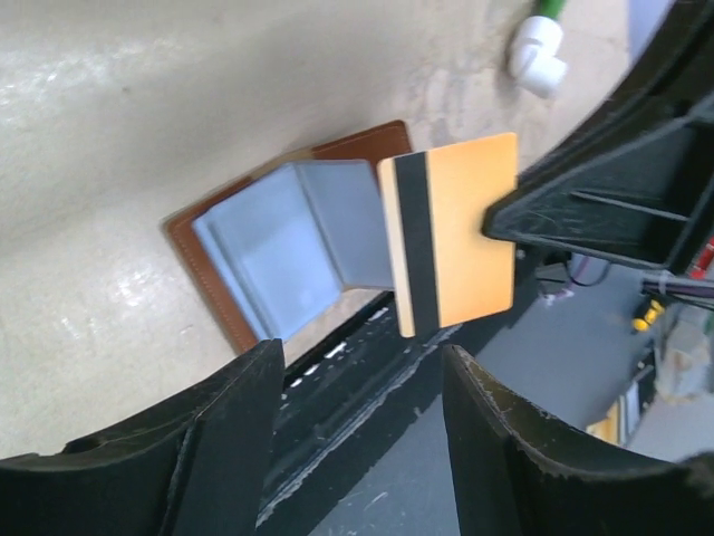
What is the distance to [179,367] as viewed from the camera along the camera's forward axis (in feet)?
0.894

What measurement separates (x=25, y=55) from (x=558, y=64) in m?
0.380

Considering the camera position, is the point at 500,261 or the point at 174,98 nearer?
the point at 500,261

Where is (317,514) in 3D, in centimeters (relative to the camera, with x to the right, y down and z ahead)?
(-2.8, 17.9, 34.8)

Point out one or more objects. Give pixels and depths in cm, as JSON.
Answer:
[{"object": "card", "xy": [453, 229], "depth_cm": 18.8}]

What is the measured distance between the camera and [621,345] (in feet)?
2.367

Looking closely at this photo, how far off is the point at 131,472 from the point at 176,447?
0.051 feet

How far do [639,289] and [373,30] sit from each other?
24.92 inches

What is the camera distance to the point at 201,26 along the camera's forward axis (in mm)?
252

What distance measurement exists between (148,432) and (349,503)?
0.331m

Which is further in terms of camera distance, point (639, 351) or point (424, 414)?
point (639, 351)

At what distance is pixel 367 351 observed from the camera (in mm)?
363

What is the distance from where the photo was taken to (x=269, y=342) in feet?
0.461

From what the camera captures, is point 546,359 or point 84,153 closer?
point 84,153

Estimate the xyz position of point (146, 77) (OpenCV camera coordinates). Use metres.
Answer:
(-0.102, -0.093, 0.240)

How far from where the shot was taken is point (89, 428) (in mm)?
246

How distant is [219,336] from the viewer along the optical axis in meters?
0.286

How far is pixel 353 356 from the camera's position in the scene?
0.354 m
